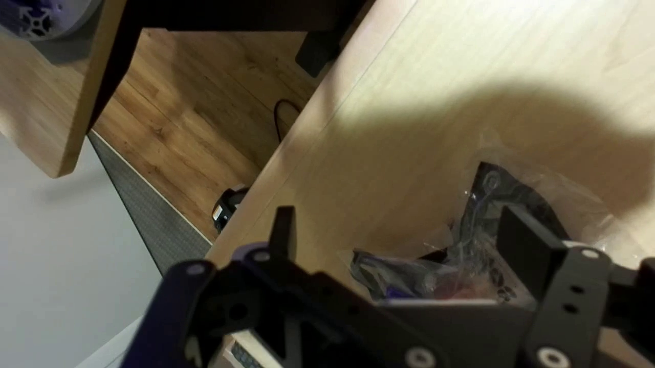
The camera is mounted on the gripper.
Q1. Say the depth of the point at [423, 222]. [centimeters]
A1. 28.0 cm

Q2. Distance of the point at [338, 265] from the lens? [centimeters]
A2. 32.5 cm

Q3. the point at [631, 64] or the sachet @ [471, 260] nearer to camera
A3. The point at [631, 64]

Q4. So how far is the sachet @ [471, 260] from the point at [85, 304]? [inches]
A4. 62.7 in

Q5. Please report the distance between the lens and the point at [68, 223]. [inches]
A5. 57.2 in

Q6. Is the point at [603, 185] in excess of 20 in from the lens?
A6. No

